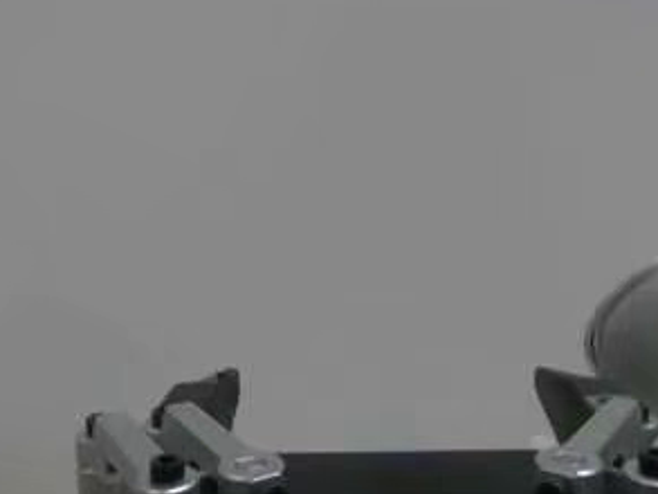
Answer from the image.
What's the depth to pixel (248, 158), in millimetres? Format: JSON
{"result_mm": 587}
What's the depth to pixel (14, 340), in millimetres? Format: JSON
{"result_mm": 603}
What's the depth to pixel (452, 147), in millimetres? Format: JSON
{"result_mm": 593}
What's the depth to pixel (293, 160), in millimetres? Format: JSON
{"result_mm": 589}
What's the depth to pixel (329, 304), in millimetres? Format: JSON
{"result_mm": 606}
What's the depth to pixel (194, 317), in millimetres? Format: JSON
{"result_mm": 604}
